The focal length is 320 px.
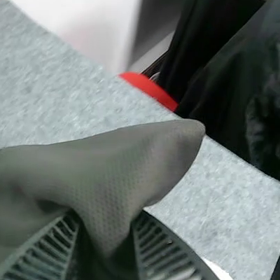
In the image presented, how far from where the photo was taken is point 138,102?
43.7 cm

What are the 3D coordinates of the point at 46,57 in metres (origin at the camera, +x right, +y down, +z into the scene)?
(-0.131, -0.115, 0.446)

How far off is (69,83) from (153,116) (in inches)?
4.78

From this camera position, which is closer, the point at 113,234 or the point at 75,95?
the point at 113,234

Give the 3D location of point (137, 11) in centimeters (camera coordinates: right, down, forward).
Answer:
(-0.9, -35.2, 88.2)

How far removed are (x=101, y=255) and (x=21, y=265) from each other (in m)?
0.032

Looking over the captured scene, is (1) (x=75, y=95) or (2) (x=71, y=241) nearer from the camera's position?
(2) (x=71, y=241)

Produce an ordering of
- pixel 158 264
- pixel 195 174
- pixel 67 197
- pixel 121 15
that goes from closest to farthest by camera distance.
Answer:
pixel 158 264 → pixel 67 197 → pixel 195 174 → pixel 121 15

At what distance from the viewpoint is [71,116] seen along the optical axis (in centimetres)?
40.0

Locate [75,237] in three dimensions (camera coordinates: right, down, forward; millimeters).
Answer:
(-21, 32, 104)

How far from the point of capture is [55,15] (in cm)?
62.5

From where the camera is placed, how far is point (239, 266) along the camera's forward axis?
0.325 m

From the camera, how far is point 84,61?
45.8 cm

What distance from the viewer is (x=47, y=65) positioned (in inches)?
17.29

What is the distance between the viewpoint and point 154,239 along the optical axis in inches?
4.04

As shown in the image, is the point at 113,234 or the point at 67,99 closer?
the point at 113,234

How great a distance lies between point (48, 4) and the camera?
1.959 feet

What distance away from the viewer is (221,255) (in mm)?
327

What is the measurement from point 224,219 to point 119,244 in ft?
0.881

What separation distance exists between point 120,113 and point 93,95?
4.5 cm

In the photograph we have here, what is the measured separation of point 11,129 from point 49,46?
151 millimetres

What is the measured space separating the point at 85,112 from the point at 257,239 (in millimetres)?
253

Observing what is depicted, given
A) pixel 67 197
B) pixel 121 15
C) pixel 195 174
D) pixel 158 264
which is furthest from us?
pixel 121 15
